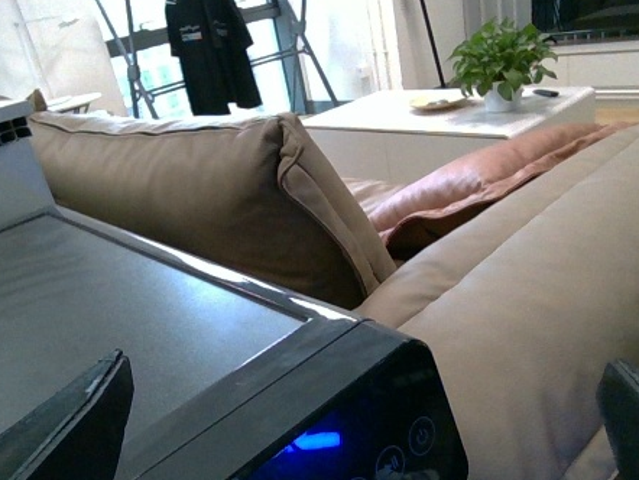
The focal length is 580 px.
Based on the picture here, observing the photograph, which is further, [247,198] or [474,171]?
[474,171]

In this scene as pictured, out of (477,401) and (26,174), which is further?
(26,174)

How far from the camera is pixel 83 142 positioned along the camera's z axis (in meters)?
0.94

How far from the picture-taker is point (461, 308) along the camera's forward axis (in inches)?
19.67

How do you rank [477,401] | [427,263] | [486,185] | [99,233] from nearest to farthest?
[477,401] → [99,233] → [427,263] → [486,185]

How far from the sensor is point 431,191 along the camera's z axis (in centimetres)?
102.9

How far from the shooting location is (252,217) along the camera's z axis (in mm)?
674

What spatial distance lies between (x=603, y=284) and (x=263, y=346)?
37.9 centimetres

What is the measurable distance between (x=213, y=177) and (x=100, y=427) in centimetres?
60.8

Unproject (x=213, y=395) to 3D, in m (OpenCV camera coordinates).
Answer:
(-0.047, 0.069, 0.250)

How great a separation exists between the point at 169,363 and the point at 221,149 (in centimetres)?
41.5

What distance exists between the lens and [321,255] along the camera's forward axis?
699mm

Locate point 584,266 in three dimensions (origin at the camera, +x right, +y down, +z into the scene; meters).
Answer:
(0.252, 0.026, 0.552)

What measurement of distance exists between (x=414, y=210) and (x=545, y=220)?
1.302 ft

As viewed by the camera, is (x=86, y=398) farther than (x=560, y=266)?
No

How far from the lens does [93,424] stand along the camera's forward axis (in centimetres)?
8.3

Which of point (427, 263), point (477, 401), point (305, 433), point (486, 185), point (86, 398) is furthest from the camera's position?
point (486, 185)

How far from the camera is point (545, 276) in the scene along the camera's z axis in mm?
534

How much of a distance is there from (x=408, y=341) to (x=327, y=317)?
51mm

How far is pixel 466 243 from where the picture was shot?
2.218 ft

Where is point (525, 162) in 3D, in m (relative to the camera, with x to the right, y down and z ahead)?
(0.346, -0.129, 0.985)

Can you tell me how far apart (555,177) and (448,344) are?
1.581 ft

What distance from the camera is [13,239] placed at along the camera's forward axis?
1.883 ft
